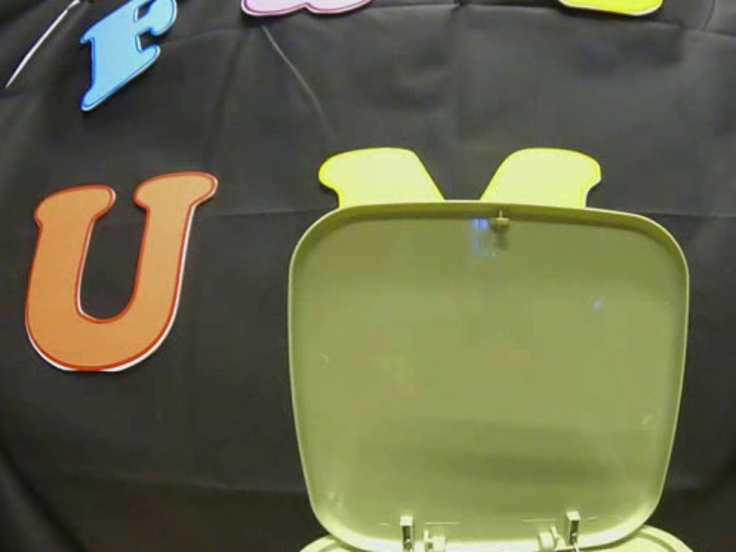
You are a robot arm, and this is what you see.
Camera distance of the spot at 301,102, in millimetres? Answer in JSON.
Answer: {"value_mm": 655}
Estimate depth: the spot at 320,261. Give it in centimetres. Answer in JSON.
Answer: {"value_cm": 23.0}
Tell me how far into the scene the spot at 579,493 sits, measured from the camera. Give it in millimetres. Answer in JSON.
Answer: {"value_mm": 199}
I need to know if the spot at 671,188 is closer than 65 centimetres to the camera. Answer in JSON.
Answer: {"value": true}
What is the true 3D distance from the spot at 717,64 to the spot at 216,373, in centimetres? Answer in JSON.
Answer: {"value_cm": 84.8}
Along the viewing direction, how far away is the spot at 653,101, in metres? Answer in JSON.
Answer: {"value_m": 0.546}
